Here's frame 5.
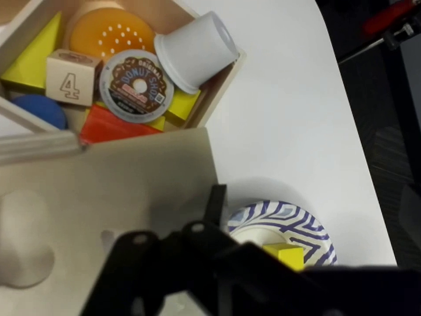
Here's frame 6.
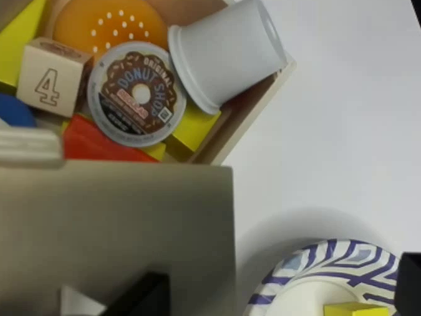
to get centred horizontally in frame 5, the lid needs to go right.
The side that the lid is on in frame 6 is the left.
